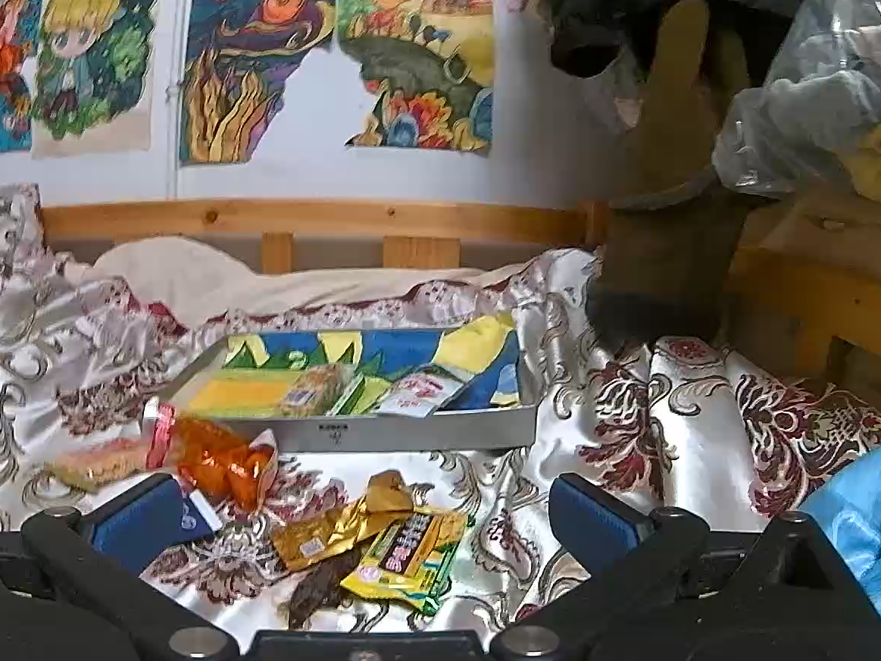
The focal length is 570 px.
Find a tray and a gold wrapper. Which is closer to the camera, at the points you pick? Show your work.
Tray: pixel (487, 426), depth ≈ 44.6 cm
Gold wrapper: pixel (306, 542), depth ≈ 35.5 cm
Depths: 35.5 < 44.6
Answer: gold wrapper
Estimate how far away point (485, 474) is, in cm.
43.5
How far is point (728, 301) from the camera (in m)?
0.51
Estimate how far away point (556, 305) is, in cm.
64.1
